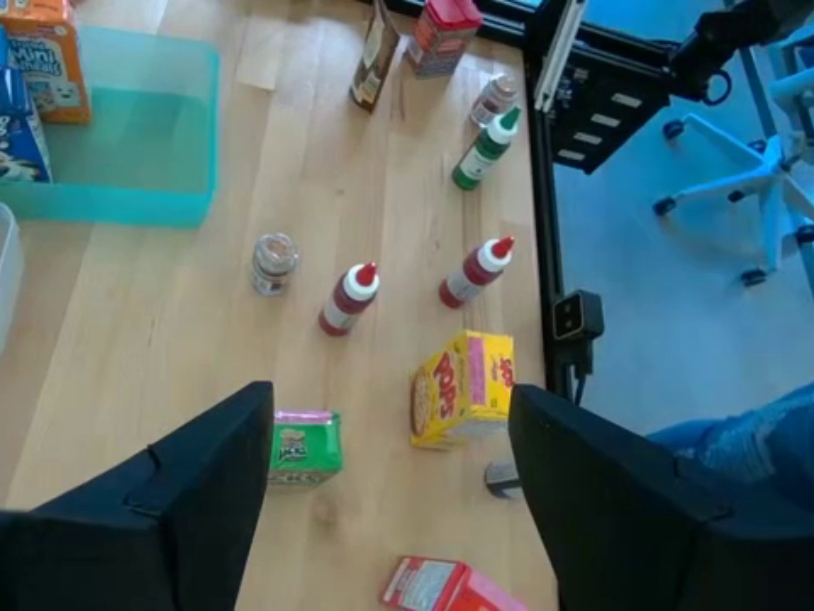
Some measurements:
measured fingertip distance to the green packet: 10.4 inches.
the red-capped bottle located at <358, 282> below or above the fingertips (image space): Above.
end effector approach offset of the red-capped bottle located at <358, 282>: 13.2 inches.
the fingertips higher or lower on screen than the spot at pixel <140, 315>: Lower.
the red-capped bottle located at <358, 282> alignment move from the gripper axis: Right 0.2 inches and down 3.0 inches.
